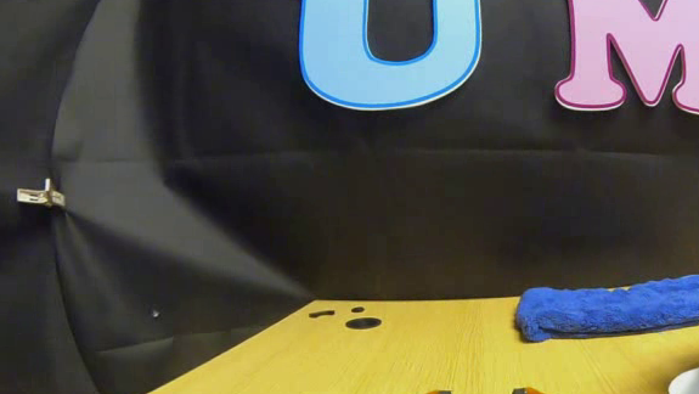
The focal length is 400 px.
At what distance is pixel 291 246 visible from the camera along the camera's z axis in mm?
688

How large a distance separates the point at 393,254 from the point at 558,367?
0.364m

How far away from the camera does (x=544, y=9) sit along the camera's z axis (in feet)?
1.635

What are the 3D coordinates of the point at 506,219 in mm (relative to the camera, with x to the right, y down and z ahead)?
(247, 40, 588)

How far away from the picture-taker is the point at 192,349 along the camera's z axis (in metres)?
0.660

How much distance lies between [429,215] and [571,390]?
392 mm

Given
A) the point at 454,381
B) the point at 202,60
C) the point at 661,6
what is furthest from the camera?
the point at 202,60

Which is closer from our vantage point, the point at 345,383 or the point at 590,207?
the point at 345,383

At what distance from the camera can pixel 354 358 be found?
1.439 ft

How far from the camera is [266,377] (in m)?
0.386

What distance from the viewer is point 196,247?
2.243 feet

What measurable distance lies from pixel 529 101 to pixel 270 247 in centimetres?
51.2

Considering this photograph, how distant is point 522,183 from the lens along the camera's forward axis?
1.862ft

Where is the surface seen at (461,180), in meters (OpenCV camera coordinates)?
(0.172, -0.029, 0.593)

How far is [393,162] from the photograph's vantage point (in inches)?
24.12

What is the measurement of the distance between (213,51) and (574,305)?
746 millimetres

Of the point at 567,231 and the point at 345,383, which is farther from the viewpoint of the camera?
the point at 567,231

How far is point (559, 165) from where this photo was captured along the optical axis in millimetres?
545

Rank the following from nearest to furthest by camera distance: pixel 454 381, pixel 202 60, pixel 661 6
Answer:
pixel 454 381 < pixel 661 6 < pixel 202 60

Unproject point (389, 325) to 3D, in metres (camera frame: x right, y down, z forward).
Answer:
(0.052, 0.220, 0.573)

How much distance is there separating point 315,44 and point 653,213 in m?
0.644

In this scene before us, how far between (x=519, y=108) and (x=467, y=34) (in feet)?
0.508

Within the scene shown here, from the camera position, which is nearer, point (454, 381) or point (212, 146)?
point (454, 381)
